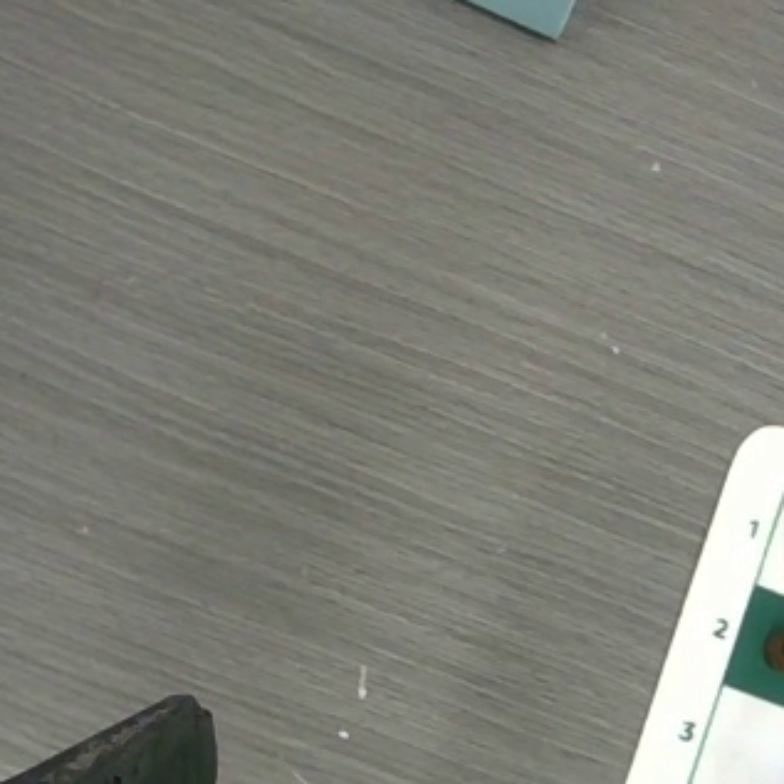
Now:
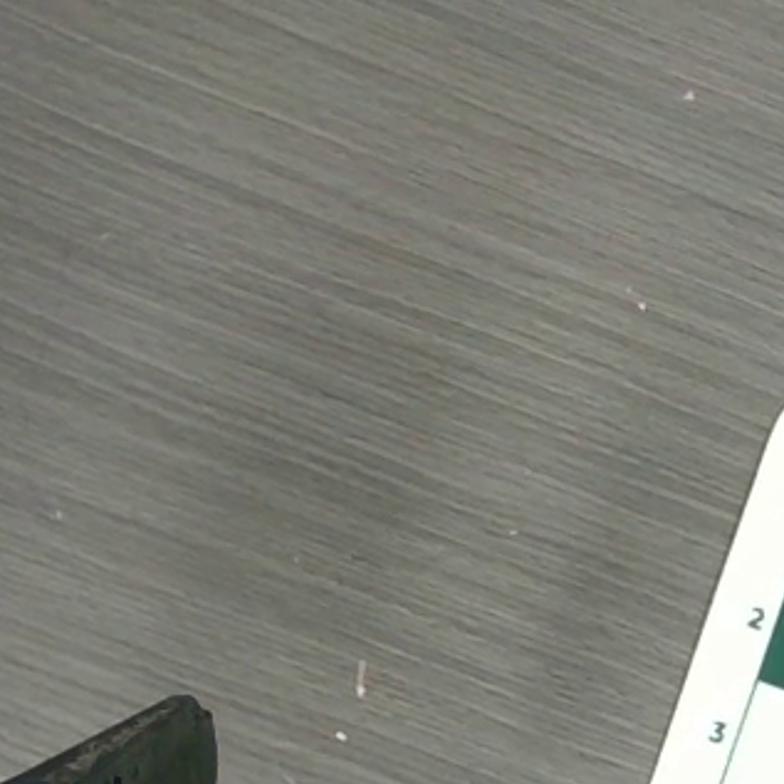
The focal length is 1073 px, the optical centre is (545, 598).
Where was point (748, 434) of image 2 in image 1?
[710, 463]
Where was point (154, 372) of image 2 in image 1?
[175, 401]
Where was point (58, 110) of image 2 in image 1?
[90, 167]
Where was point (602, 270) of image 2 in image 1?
[579, 318]
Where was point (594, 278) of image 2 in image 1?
[573, 324]
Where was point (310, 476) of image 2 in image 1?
[316, 497]
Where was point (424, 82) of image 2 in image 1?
[421, 151]
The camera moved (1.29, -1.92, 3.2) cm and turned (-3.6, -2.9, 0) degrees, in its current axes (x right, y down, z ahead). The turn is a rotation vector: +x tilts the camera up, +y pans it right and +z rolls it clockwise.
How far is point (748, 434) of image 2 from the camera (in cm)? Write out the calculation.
Same point in image 1: (710, 463)
Lens distortion: small
Corrected for the turn = (710, 463) rotated by (3.6, 2.9, 0) degrees = (768, 392)
Parallax in y = 392 - 434 = -42 px
Pixels from centre = 392 - 598 = -206 px
Depth = (focal length * move down - pixels from centre * move ahead) / parallax = (1073 * (-1.92) - (-206) * 3.2) / (-42) = (-2060.16 - (-659.2)) / (-42) = -1400.96 / (-42) = 33.4 cm
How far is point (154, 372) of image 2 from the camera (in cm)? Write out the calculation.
Same point in image 1: (175, 401)
Lens distortion: small
Corrected for the turn = (175, 401) rotated by (3.6, 2.9, 0) degrees = (230, 334)
Parallax in x = 230 - 154 = 76 px
Pixels from centre = 230 - 545 = -315 px
Depth = (focal length * move right - pixels from centre * move ahead) / parallax = (1073 * 1.29 - (-315) * 3.2) / 76 = (1384.17 - (-1008)) / 76 = 2392.17 / 76 = 31.5 cm
